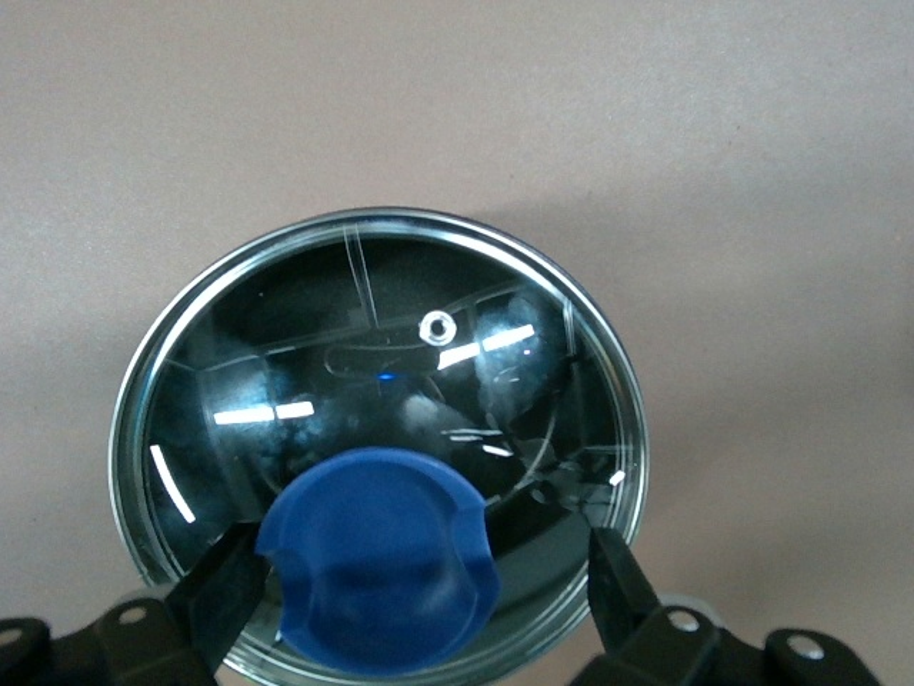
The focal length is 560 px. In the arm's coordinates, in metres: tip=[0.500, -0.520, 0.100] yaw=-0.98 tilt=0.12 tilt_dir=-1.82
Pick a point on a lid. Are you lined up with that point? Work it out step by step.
Lid: pixel (417, 335)
Spot straight below the gripper: (426, 558)
Offset right in the picture ≈ -0.001 m
Offset up in the picture ≈ 0.063 m
Picture right, in the arm's axes = (cos(yaw), sin(yaw)) = (cos(-0.98), sin(-0.98)) = (0.557, -0.830)
Picture up, in the arm's axes = (-sin(yaw), cos(yaw)) = (0.830, 0.557)
Move = offset right × picture right + offset up × picture up = -0.001 × (0.557, -0.830) + 0.063 × (0.830, 0.557) = (0.052, 0.036) m
New position = tip + move = (0.500, -0.520) + (0.052, 0.036) = (0.552, -0.484) m
Length of the move = √(0.052² + 0.036²) = 0.063 m
Lined up (within 0.02 m)? 0.063 ≥ 0.02, so no
